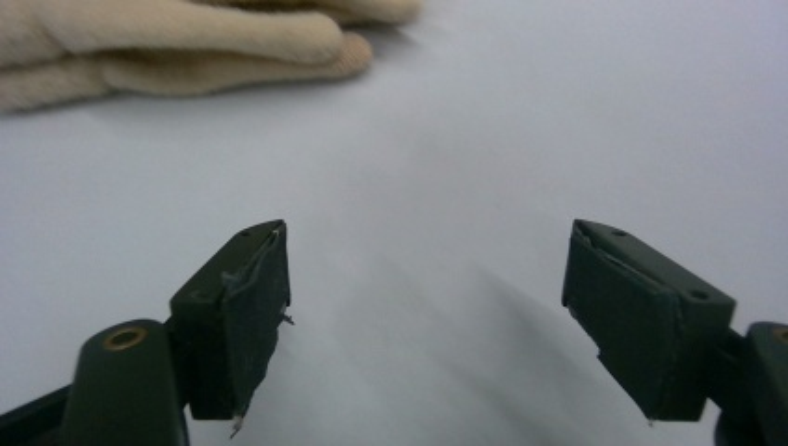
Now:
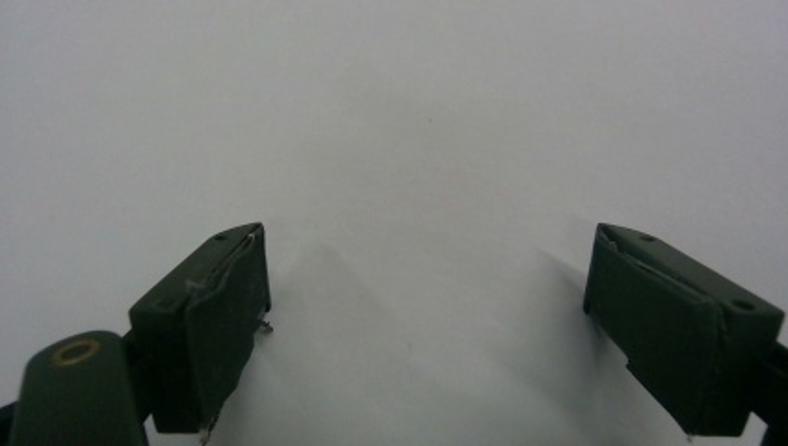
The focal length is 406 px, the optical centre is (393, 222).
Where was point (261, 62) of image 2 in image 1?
[339, 147]
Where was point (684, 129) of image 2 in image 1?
[755, 223]
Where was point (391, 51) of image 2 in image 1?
[460, 136]
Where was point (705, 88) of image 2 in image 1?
[774, 179]
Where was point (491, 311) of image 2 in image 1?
[569, 414]
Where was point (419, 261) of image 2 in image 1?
[497, 358]
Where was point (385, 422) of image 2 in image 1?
out of view
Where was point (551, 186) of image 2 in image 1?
hidden
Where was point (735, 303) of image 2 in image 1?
on the gripper
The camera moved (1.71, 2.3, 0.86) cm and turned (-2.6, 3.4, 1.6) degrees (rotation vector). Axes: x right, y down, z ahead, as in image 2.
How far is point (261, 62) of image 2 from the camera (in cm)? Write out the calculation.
In image 1: (339, 147)
Lens distortion: small
Corrected for the turn = (339, 147) rotated by (2.6, -3.4, -1.6) degrees = (311, 129)
Parallax in y = 129 − 62 = 67 px
Pixels from centre = 129 − 222 = -93 px
Depth = (focal length × move down − pixels from centre × move ahead) / parallax = (406 × 2.3 − (-93) × 0.86) / 67 = (933.8 − (-79.98)) / 67 = 1013.78 / 67 = 15.1 cm
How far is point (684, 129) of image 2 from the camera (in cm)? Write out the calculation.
In image 1: (755, 223)
Lens distortion: small
Corrected for the turn = (755, 223) rotated by (2.6, -3.4, -1.6) degrees = (714, 196)
Parallax in y = 196 − 129 = 67 px
Pixels from centre = 196 − 222 = -26 px
Depth = (focal length × move down − pixels from centre × move ahead) / parallax = (406 × 2.3 − (-26) × 0.86) / 67 = (933.8 − (-22.36)) / 67 = 956.16 / 67 = 14.3 cm
